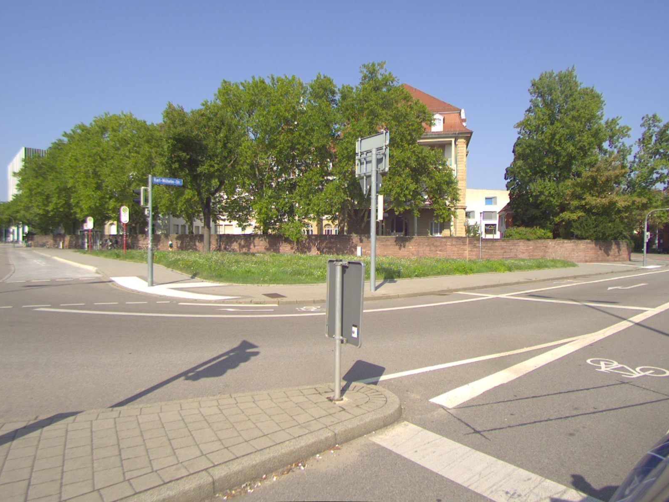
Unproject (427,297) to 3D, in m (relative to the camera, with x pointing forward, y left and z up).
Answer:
(12.92, -2.88, -1.39)

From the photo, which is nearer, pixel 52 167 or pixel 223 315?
pixel 223 315

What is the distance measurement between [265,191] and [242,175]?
113 inches

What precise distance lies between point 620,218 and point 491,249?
46.0 ft

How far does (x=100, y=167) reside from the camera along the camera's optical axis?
47367 millimetres

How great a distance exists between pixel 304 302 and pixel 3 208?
91.0 m

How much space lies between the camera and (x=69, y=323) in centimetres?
753

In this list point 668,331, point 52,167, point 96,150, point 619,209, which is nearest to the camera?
point 668,331

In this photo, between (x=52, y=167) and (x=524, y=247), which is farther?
(x=52, y=167)

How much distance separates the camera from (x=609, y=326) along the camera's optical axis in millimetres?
8187

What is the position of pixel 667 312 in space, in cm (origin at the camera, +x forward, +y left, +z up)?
(991, -782, -139)

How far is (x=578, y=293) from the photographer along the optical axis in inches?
554

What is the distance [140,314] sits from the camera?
28.6 feet

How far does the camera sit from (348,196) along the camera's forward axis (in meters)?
45.2

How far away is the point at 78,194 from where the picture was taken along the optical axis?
163ft

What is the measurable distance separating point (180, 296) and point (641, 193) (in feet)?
165

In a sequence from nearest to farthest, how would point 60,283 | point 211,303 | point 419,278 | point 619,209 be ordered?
1. point 211,303
2. point 60,283
3. point 419,278
4. point 619,209

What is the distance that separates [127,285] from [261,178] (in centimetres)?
3982

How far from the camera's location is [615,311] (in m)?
10.1

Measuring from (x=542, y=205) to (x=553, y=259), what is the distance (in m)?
36.8

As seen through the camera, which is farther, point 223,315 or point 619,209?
point 619,209

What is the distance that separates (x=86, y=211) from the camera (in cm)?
4869

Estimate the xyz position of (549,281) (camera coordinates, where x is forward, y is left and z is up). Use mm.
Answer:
(19285, -9872, -1361)
